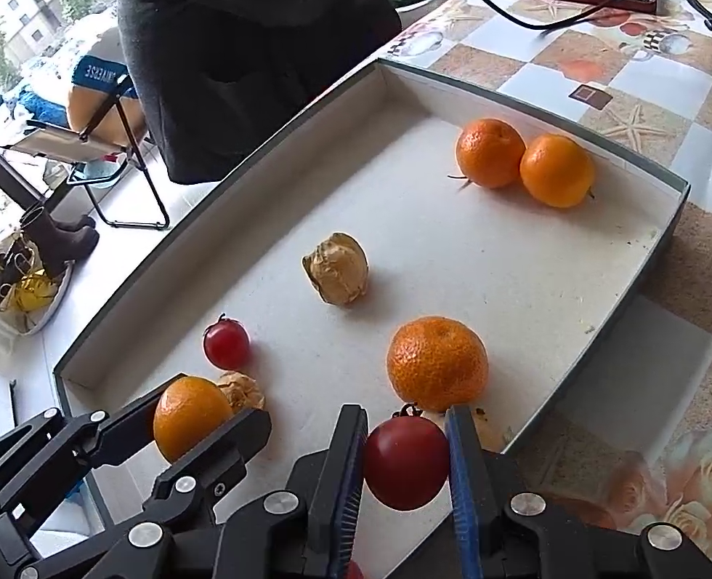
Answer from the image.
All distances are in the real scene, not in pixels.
line length point (670, 172) to point (619, 104)	10 cm
point (35, 307) camera distance	136 cm
depth at point (619, 104)	22 cm
point (75, 371) camera depth	24 cm
point (245, 344) observed depth	21 cm
